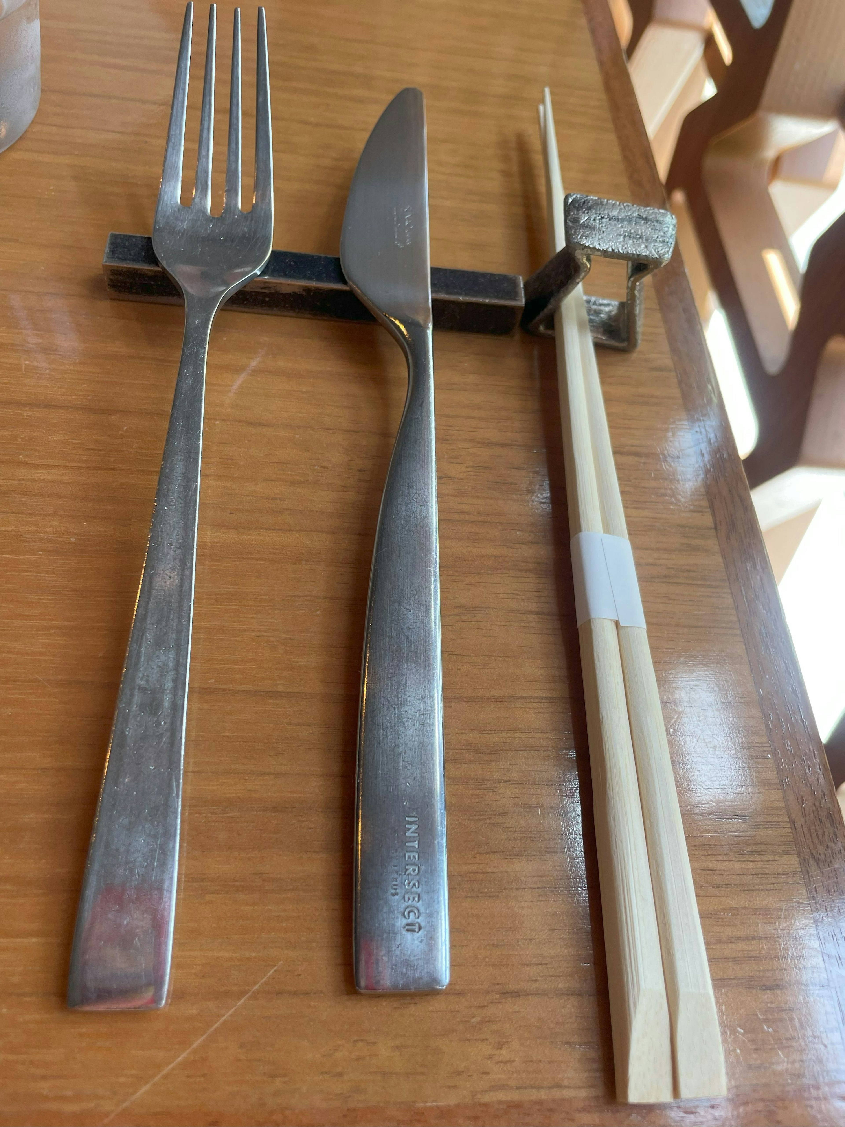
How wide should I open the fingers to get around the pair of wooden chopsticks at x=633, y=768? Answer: 1.3 cm
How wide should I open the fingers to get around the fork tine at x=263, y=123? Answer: 0.4 cm
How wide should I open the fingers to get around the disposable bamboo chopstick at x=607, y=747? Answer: 0.6 cm
